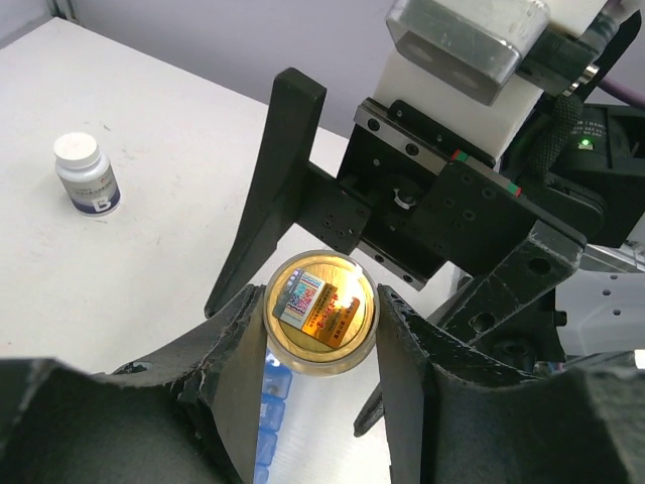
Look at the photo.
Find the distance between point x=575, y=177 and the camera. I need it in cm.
21.0 cm.
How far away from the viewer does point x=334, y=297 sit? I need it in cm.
Approximately 13.1 cm.
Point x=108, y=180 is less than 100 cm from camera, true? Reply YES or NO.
YES
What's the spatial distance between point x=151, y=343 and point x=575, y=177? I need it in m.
0.380 m
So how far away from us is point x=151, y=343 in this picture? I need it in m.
About 0.391 m.
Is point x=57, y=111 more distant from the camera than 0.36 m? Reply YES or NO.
YES
